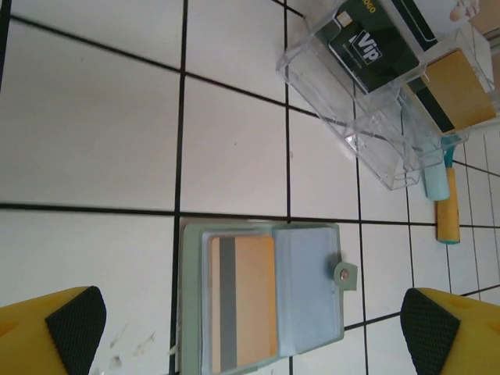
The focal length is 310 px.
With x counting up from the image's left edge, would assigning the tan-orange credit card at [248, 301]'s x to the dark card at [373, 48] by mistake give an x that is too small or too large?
too small
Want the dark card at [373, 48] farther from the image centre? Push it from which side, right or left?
left
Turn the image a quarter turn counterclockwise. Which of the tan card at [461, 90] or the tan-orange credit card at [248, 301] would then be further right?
the tan-orange credit card
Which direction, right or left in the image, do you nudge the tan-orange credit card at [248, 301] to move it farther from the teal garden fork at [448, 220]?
left
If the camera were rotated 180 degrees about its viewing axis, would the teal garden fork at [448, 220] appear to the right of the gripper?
no
